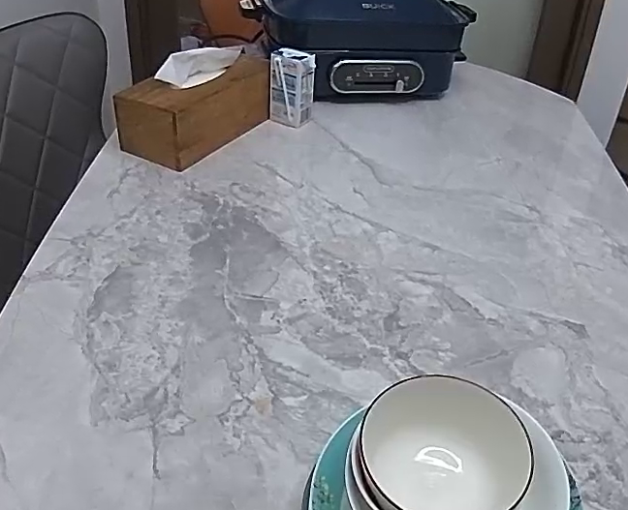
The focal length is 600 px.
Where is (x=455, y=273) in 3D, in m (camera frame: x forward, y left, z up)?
(0.651, -0.156, -0.017)

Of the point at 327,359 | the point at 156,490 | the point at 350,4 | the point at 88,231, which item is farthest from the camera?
the point at 350,4

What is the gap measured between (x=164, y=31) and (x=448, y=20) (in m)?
1.419

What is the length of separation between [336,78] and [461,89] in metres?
0.287

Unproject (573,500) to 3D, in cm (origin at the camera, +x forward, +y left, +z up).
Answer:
(38.4, -19.5, -17.4)

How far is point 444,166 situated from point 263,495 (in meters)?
0.561

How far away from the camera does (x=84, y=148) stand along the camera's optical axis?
109.8 centimetres

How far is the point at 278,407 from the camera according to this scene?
0.494 metres

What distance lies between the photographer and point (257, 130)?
886mm

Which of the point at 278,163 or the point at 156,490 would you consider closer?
the point at 156,490

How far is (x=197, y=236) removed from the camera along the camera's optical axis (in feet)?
2.210

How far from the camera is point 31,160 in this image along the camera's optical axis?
3.305 ft

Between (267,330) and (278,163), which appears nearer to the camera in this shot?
(267,330)

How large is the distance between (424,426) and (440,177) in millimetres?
503

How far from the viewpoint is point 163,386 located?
1.655ft

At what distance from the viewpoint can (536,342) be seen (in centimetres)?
57.5

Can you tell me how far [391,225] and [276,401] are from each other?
0.294 m

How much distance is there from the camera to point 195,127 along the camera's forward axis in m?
0.781

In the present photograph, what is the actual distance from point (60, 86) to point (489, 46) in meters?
1.796

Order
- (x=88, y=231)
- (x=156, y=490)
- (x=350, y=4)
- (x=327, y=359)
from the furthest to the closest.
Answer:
(x=350, y=4)
(x=88, y=231)
(x=327, y=359)
(x=156, y=490)

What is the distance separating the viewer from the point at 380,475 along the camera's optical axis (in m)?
0.336

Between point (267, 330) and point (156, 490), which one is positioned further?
point (267, 330)

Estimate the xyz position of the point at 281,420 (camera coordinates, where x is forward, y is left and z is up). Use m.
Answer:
(0.484, 0.027, -0.138)
